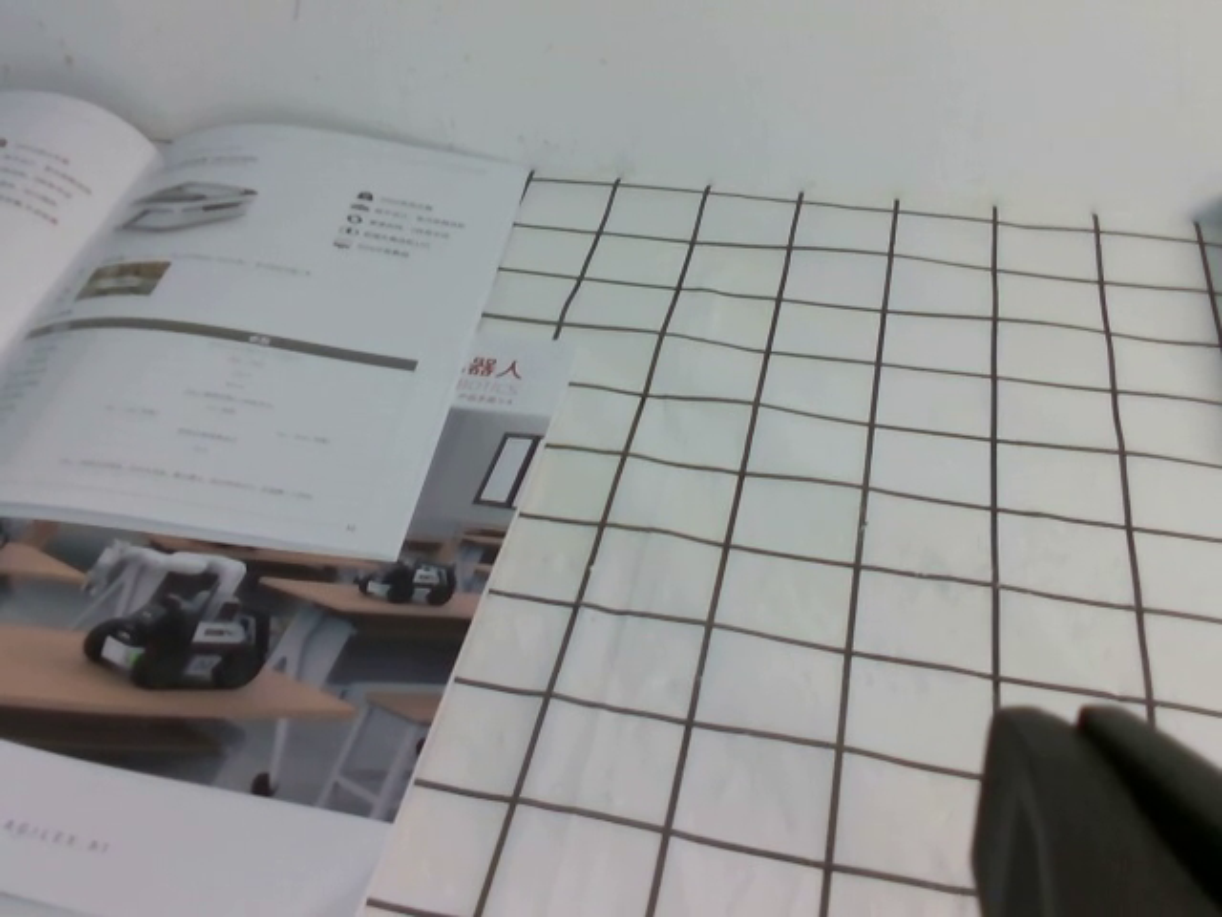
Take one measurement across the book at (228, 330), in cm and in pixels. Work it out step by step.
Physical size ≈ 19.6 cm
Opposite edges: (45, 308), (464, 360)
Apparent size = √((464 − 45)² + (360 − 308)²) = 422 px
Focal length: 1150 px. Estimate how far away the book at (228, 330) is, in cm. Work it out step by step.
Depth = focal length × physical size ÷ apparent size = 1150 × 19.6 ÷ 422 = 53.4 cm
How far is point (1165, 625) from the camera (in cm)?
40.1
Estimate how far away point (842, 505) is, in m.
0.44
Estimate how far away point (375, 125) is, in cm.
62.7
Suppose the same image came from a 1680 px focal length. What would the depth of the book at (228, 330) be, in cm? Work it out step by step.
Depth = focal length × physical size ÷ apparent size = 1680 × 19.6 ÷ 422 = 78.0 cm
